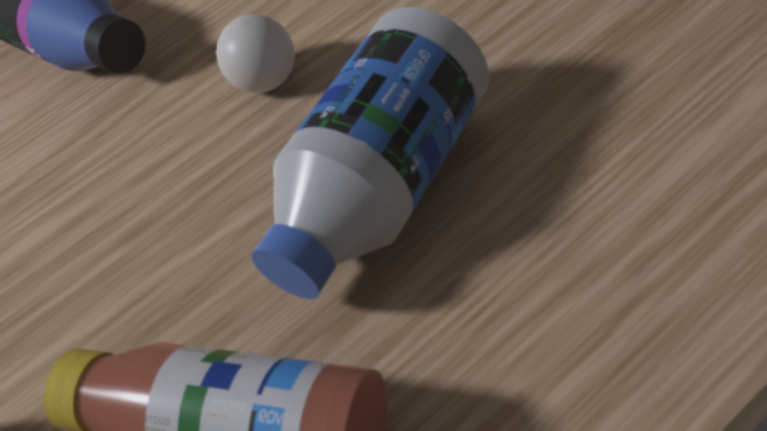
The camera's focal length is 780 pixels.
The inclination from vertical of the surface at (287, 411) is 79°.
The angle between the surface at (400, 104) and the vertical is 54°.
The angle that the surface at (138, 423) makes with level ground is 42°.
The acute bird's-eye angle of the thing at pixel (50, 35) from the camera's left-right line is 37°.
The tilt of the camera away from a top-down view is 41°.
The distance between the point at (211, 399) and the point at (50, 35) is 267 mm.
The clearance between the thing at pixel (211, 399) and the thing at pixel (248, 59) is 152 mm.
